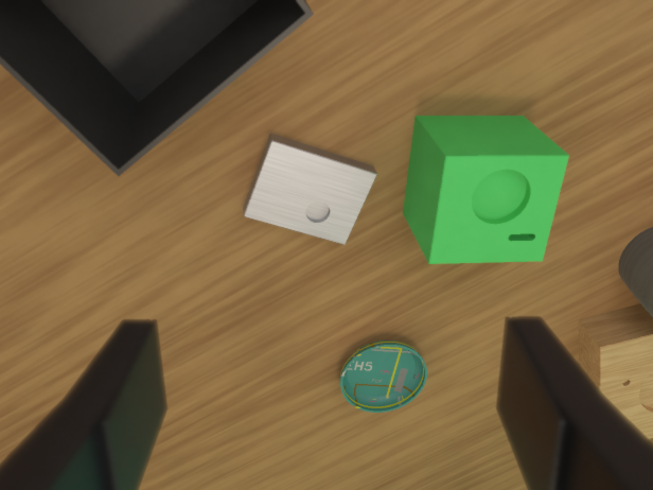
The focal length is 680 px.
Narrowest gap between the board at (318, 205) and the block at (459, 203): 0.8 inches
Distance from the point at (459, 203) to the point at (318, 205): 3.5 inches
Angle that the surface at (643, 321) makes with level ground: 90°
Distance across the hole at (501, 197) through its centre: 1.2 inches
